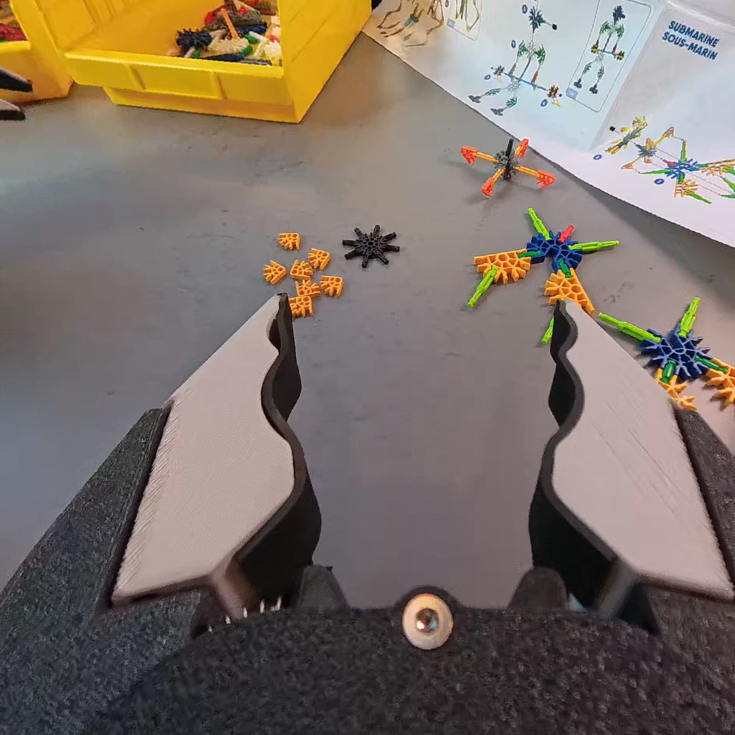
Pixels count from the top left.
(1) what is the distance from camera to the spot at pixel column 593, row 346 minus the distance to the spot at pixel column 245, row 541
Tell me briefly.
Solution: Close to 3.3 cm.
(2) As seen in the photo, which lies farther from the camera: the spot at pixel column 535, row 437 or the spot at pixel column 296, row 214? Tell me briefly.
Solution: It's the spot at pixel column 296, row 214.
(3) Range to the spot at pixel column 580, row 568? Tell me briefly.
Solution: It's about 6.5 cm away.
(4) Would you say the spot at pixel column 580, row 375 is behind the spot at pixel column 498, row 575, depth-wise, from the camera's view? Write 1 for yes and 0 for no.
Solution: 0
